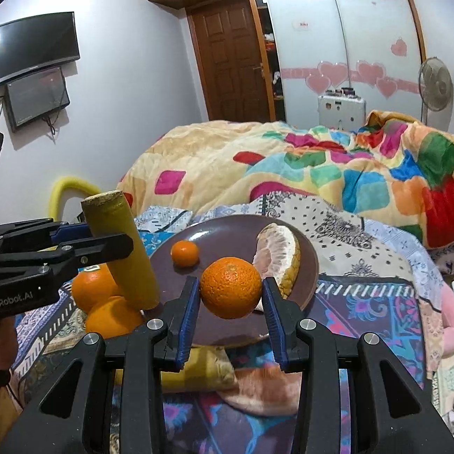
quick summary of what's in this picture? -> Black gripper fingers are near an orange, with a plate and more fruit on patterned fabric, a colorful quilt behind, and a fan and screens in the room.
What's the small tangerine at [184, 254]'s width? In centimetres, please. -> 3.4 centimeters
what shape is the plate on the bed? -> The plate is round.
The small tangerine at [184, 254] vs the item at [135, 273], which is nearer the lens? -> The item at [135, 273]
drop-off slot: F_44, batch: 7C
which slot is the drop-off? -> The drop-off slot is F_44.
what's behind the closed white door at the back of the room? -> The door at the back is brown, not white, and what's behind it can't be seen.
